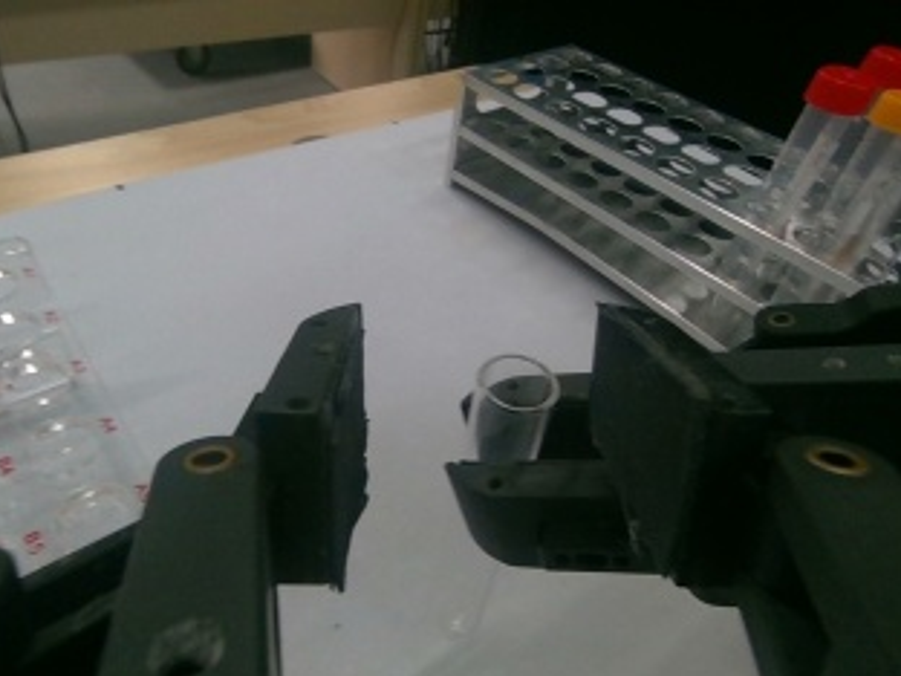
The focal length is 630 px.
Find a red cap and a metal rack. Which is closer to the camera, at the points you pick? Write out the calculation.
Red cap: pixel (841, 88), depth ≈ 22.6 cm
Metal rack: pixel (607, 160), depth ≈ 30.7 cm
Comparison: 22.6 < 30.7
Closer: red cap
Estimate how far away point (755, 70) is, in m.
0.901
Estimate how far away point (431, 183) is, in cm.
40.5
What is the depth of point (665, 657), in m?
0.203
